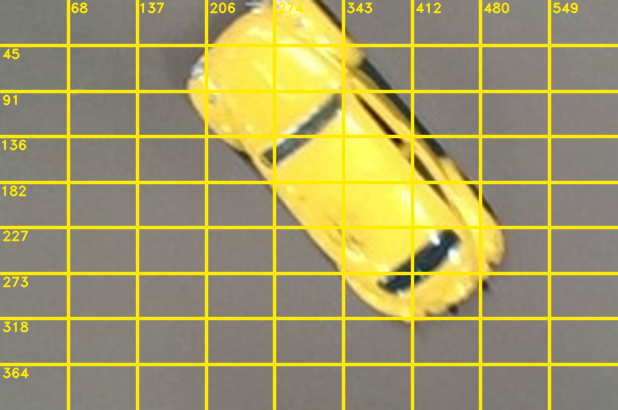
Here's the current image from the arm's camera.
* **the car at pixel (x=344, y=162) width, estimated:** 4.3 centimetres
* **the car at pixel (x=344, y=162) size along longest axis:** 10.2 centimetres
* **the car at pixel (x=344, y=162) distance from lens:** 28.2 centimetres
